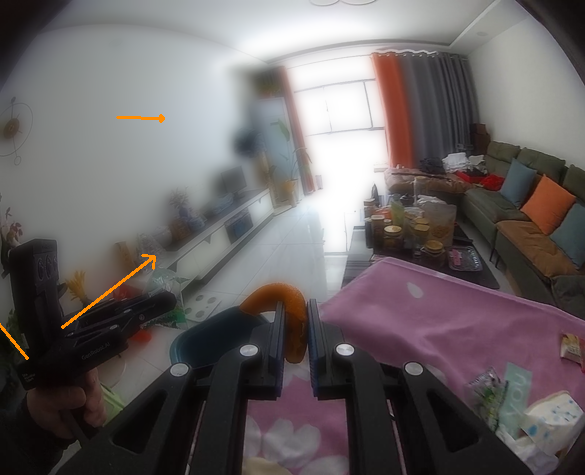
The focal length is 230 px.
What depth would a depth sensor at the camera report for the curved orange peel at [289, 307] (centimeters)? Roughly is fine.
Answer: Roughly 11cm.
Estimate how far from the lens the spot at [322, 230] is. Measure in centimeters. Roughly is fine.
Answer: It's 241cm away.
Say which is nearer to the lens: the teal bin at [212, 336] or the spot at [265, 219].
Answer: Pretty sure it's the teal bin at [212, 336].
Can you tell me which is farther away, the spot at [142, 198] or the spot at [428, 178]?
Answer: The spot at [428, 178].
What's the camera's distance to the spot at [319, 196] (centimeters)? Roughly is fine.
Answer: Around 362cm.
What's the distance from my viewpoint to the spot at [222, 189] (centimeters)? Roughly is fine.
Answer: Approximately 255cm.
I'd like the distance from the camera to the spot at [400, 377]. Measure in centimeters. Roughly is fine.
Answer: It's roughly 6cm from the lens.
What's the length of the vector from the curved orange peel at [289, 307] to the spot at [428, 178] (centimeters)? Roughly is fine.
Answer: My estimate is 254cm.
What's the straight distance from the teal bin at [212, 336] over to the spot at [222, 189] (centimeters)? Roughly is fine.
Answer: Looks like 243cm.
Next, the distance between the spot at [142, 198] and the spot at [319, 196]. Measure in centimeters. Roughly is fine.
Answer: Roughly 273cm in a straight line.
